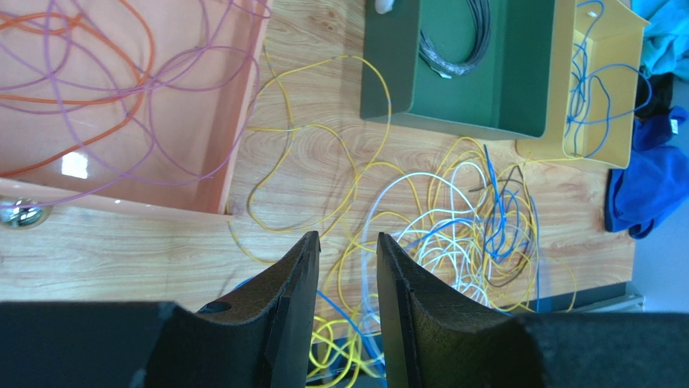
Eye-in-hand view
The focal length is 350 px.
To tow the yellow tray at pixel (564, 89) closer to the centre of the photo, which side of it should the rope be tied to, right or left?
A. right
B. left
-> B.
After a left-right mirror of this image, would the part of the yellow tray at pixel (564, 89) sit in the left or right half?
A. right
B. left
-> B.
To keep the part of the orange tray at pixel (239, 119) in view, which half of the photo should you cover, the right or left?
A. right
B. left
-> A.
Suppose you stand behind the camera facing the same way. Which shoulder, right or left, is the orange tray at pixel (239, 119) closer to?
A. right
B. left
-> B.
